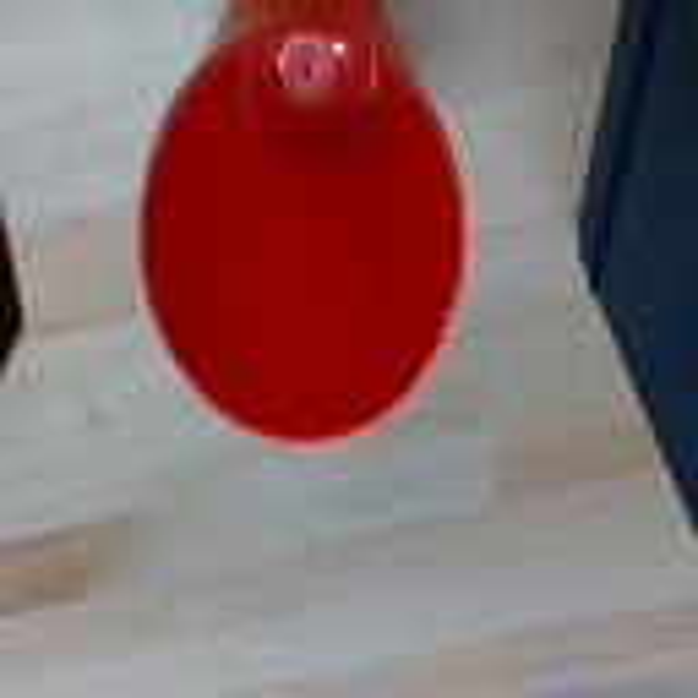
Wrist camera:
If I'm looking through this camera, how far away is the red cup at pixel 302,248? The red cup at pixel 302,248 lies at roughly 214 millimeters from the camera.
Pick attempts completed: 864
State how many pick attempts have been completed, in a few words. 864 pick attempts
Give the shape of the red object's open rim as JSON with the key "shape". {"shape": "oval"}
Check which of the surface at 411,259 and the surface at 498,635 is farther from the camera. Of the surface at 411,259 and the surface at 498,635, the more distant from the viewpoint is the surface at 498,635.
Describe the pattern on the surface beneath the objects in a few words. Pale wood-grain planks
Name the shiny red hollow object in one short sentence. It looks like a red plastic cup.
